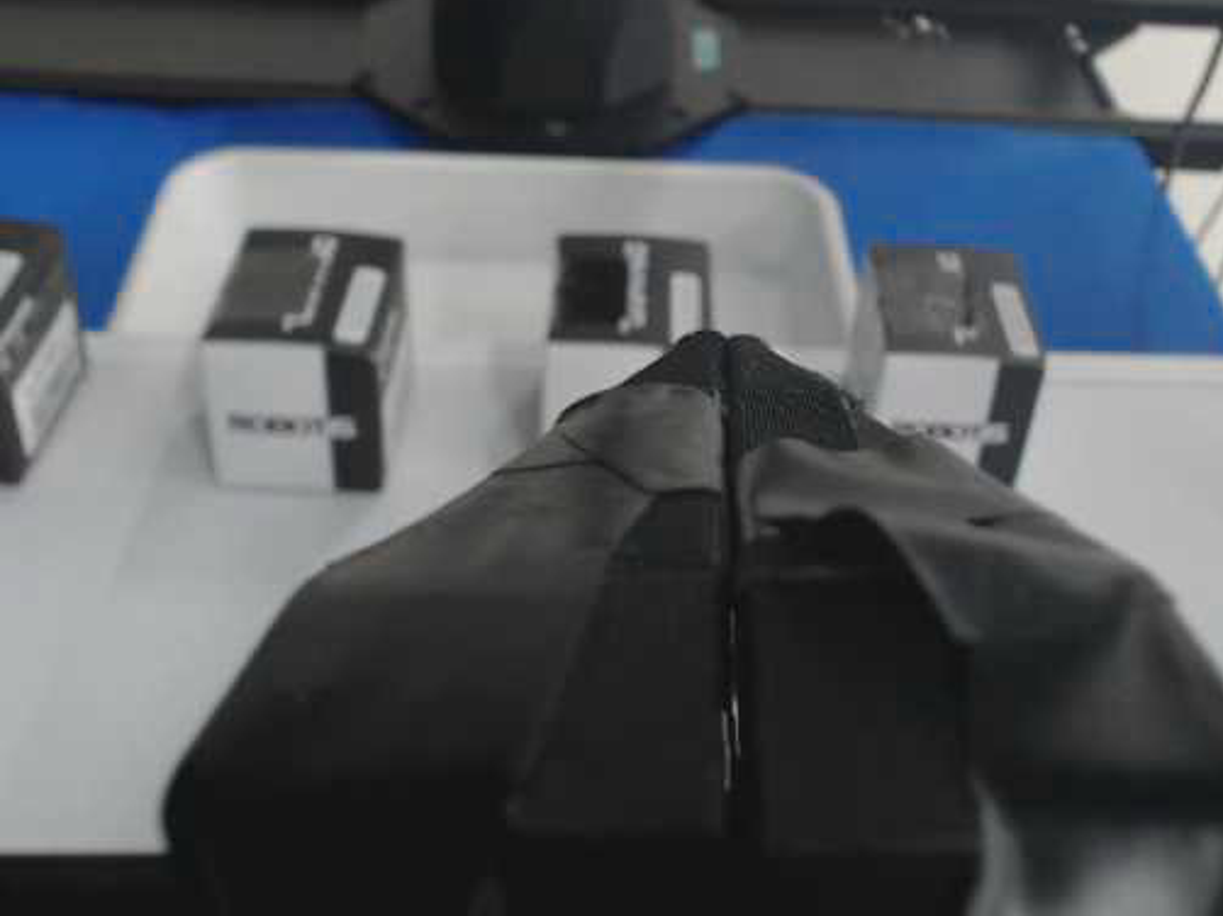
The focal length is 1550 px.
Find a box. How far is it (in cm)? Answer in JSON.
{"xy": [305, 369], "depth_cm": 42.8}
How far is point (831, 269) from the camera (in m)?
0.64
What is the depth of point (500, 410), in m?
0.50
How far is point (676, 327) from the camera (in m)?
0.45
